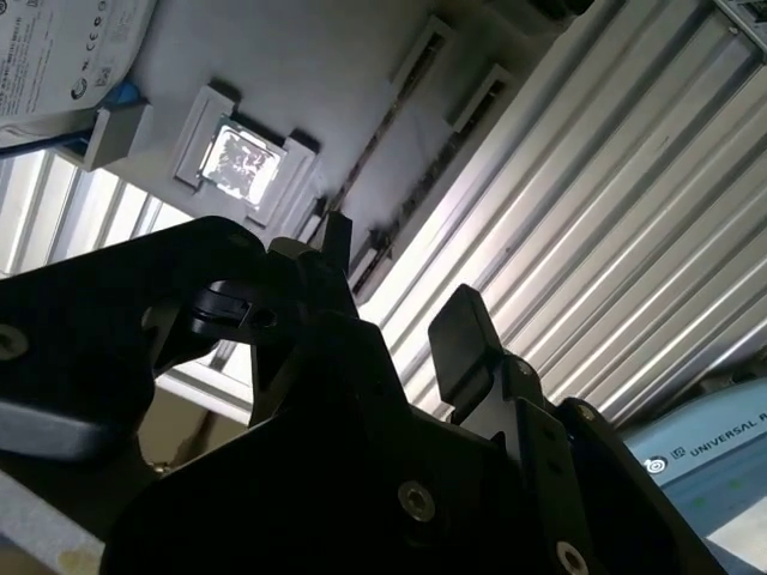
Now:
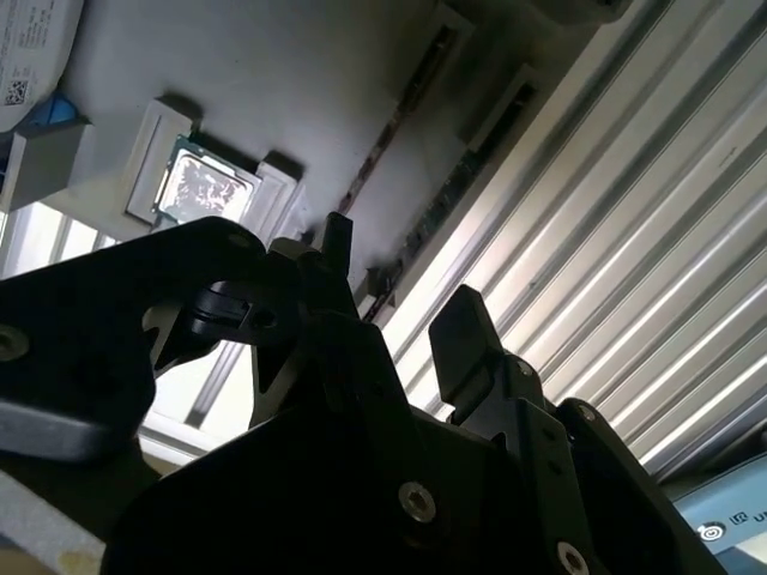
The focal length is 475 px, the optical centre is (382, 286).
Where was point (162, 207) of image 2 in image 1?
[205, 173]
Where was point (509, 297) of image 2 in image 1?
[488, 258]
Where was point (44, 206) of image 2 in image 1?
[106, 172]
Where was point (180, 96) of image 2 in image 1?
[223, 82]
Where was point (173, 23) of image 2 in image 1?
[222, 25]
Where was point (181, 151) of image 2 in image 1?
[224, 127]
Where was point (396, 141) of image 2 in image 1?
[396, 123]
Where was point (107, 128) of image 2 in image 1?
[162, 108]
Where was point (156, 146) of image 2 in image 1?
[203, 123]
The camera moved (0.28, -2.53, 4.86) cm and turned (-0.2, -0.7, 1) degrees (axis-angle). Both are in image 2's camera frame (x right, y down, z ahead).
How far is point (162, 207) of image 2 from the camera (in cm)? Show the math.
In image 1: (205, 173)
Lens distortion: small
With the camera's turn undone = (205, 173) rotated by (0.2, 0.7, -1) degrees = (209, 175)
Shift in x = 209 - 162 = 47 px
Pixels from centre = 209 - 382 = -173 px
Depth = (focal length × move right - pixels from centre × move ahead) / shift = (475 × 0.28 - (-173) × 4.86) / 47 = (133 - (-840.78)) / 47 = 973.78 / 47 = 20.7 cm
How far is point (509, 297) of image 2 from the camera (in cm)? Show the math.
In image 1: (488, 258)
Lens distortion: small
With the camera's turn undone = (488, 258) rotated by (0.2, 0.7, -1) degrees = (494, 254)
Shift in y = 254 - 297 = -43 px
Pixels from centre = 254 - 286 = -32 px
Depth = (focal length × move down - pixels from centre × move ahead) / shift = (475 × (-2.53) - (-32) × 4.86) / (-43) = (-1201.75 - (-155.52)) / (-43) = -1046.23 / (-43) = 24.3 cm
